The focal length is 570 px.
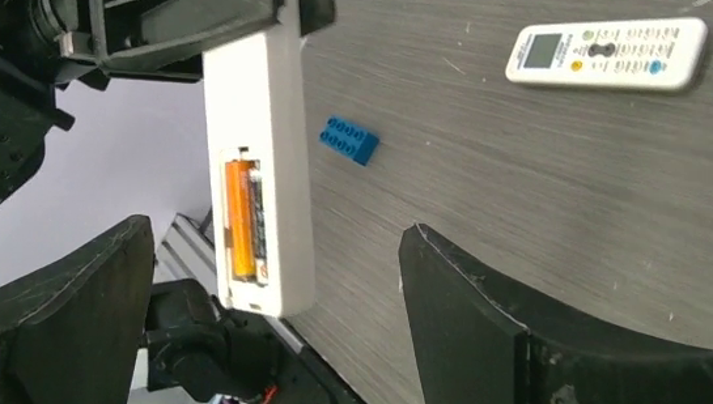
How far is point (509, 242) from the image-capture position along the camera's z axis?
439mm

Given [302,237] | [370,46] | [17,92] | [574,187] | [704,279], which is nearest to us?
[302,237]

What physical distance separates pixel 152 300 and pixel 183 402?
218 mm

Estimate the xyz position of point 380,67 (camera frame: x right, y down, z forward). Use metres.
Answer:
(0.024, -0.144, 0.606)

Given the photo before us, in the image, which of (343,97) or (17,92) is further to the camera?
(343,97)

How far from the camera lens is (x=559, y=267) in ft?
1.340

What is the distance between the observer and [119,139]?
70.2cm

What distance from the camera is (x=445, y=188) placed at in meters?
0.496

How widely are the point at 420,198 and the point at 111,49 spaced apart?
342mm

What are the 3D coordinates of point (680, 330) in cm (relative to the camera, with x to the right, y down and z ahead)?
(18.3, 7.3, 35.0)

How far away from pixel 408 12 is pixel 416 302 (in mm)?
524

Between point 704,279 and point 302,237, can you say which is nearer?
point 302,237

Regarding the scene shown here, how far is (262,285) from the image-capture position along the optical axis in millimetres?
203

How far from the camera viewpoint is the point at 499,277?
4.29 inches

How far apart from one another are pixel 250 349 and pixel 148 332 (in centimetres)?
10.8

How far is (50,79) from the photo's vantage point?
299 millimetres

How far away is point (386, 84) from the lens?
0.590 m

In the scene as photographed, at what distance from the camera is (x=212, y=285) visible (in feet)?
2.202

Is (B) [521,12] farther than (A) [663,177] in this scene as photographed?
Yes

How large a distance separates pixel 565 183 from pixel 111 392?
1.229 ft

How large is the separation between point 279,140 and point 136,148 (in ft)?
1.938

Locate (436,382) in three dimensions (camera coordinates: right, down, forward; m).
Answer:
(0.016, 0.037, 0.120)

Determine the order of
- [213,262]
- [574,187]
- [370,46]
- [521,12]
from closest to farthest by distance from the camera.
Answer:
[574,187]
[521,12]
[370,46]
[213,262]
